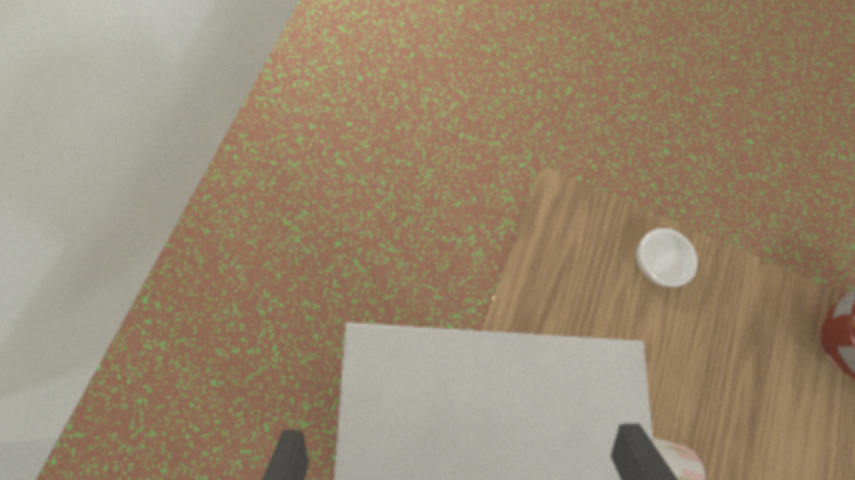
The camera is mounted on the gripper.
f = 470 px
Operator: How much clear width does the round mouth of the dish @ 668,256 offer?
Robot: about 5cm
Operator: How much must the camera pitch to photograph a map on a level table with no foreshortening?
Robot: about 22°
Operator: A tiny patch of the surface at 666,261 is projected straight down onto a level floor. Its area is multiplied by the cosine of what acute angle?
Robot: about 0°
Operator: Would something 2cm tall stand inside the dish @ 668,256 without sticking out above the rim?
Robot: no
